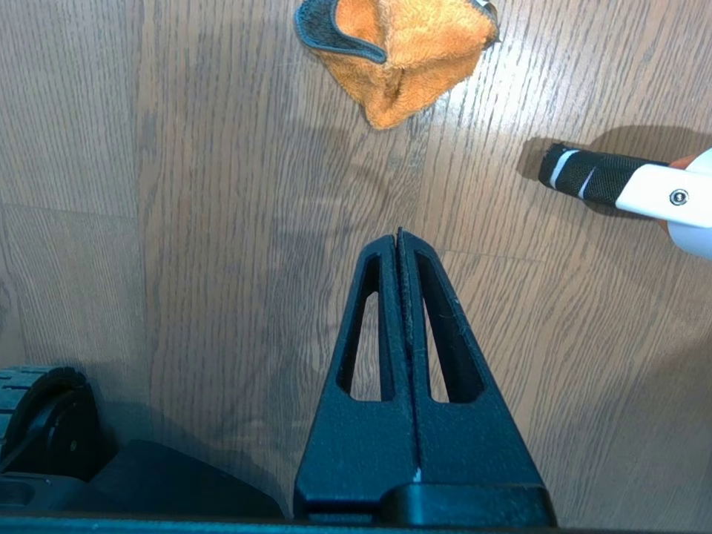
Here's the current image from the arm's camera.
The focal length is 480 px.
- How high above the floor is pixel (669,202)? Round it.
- About 13 cm.
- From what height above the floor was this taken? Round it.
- About 42 cm.
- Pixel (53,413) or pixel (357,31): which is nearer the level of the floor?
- Pixel (357,31).
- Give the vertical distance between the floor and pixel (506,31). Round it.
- About 0 cm.
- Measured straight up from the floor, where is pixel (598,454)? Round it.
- About 0 cm.
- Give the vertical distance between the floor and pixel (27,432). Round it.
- About 9 cm.
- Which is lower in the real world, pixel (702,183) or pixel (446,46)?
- Pixel (446,46).
